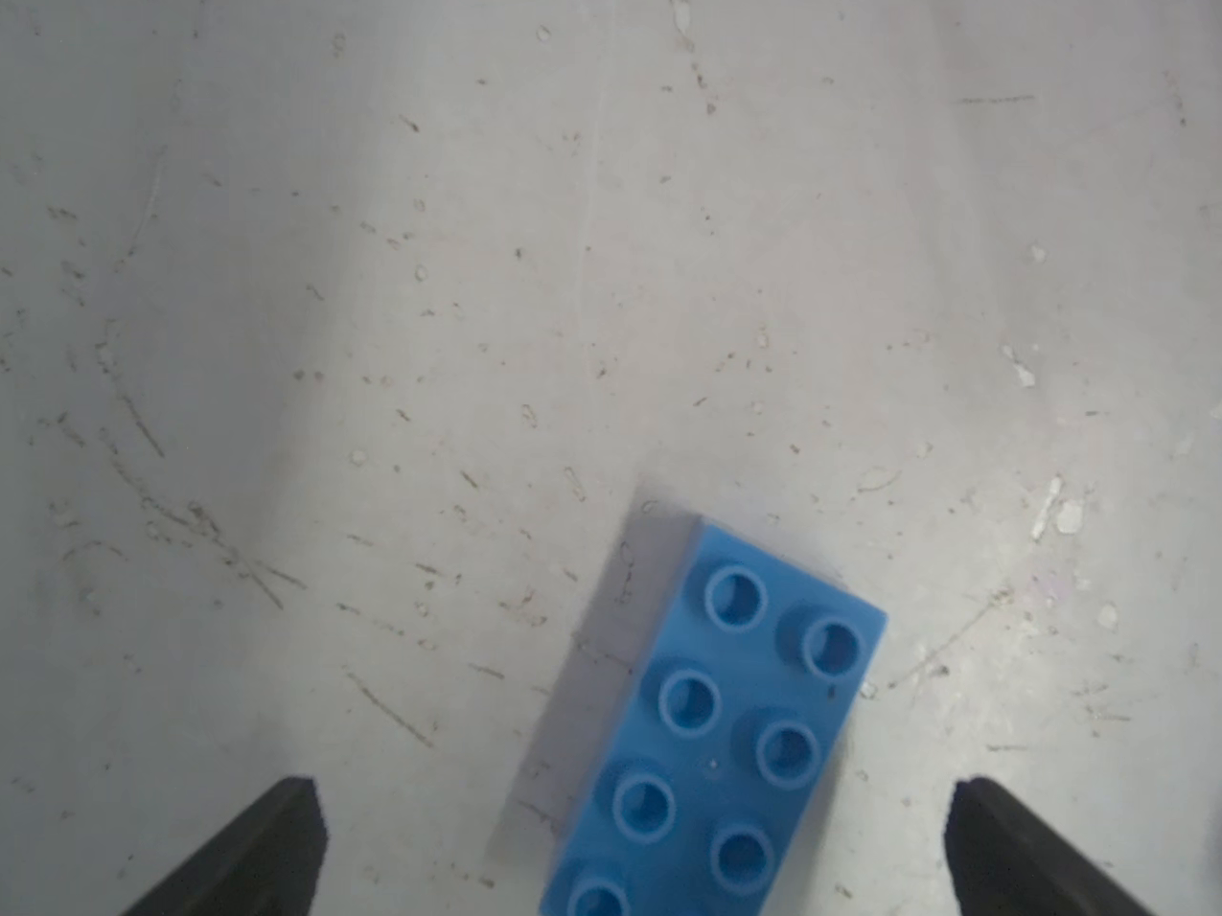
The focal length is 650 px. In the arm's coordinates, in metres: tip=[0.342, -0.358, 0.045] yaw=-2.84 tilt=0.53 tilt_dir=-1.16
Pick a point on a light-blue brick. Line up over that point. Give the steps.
Light-blue brick: pixel (709, 758)
Where the gripper would land: (648, 802)
Error right in the picture ≈ 0.010 m
Error up in the picture ≈ 0.005 m
Picture right, in the arm's axes = (cos(yaw), sin(yaw)) = (cos(-2.84), sin(-2.84)) = (-0.955, -0.297)
Picture up, in the arm's axes = (-sin(yaw), cos(yaw)) = (0.297, -0.955)
Move = error right * picture right + error up * picture up = 0.010 * (-0.955, -0.297) + 0.005 * (0.297, -0.955) = (-0.008, -0.008) m
Goal = tip + move = (0.342, -0.358) + (-0.008, -0.008) = (0.334, -0.366) m
Distance to move = sqrt((-0.008)^2 + (-0.008)^2) = 0.011 m
Lined up to begin with (within 0.02 m)? 0.011 < 0.02, so yes
